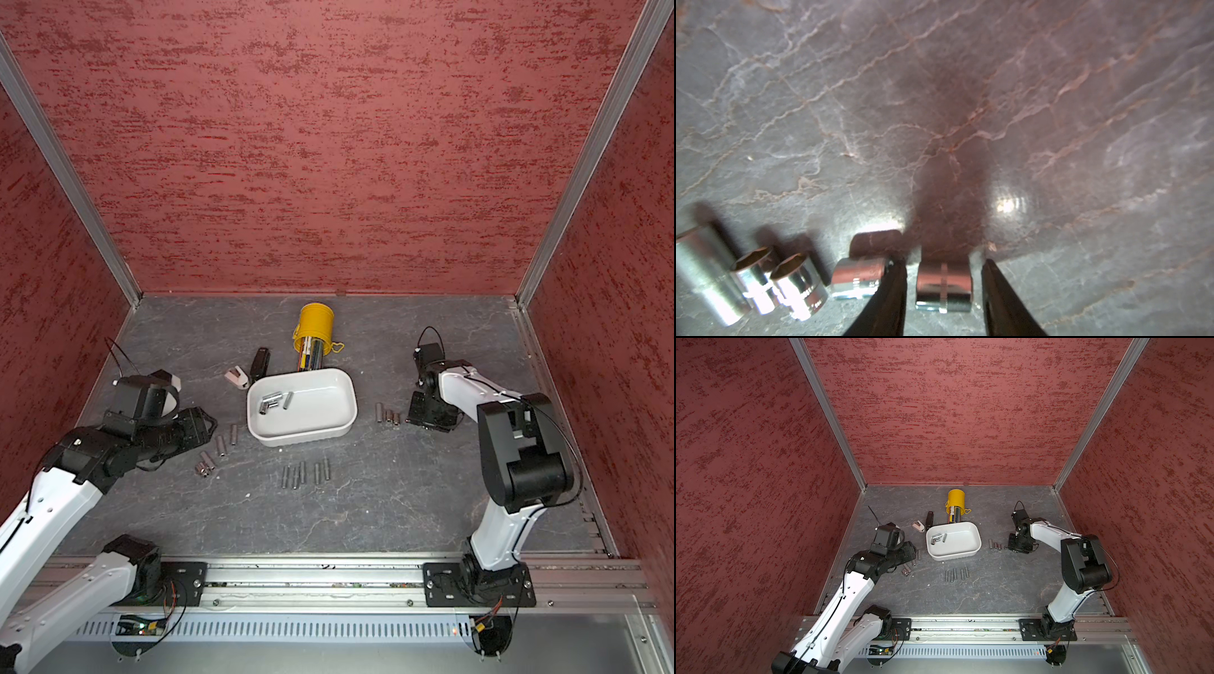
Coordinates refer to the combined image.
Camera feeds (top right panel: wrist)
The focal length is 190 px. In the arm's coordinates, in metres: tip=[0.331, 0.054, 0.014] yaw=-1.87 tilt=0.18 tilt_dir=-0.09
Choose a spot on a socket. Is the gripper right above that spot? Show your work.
Socket: at (943, 286)
Where the gripper would land: (942, 273)
Error right in the picture ~ 0.000 m
Error up in the picture ~ 0.003 m
Picture right, in the arm's axes = (cos(yaw), sin(yaw)) = (cos(-1.87), sin(-1.87)) = (-0.295, -0.956)
Picture up, in the arm's axes = (-sin(yaw), cos(yaw)) = (0.956, -0.295)
Move = error right * picture right + error up * picture up = 0.000 * (-0.295, -0.956) + 0.003 * (0.956, -0.295) = (0.003, -0.001) m
New position = tip + move = (0.331, 0.054) + (0.003, -0.001) = (0.334, 0.053) m
Distance to move = sqrt(0.003**2 + (-0.001)**2) = 0.003 m
Lined up (within 0.02 m)? 0.003 < 0.02, so yes
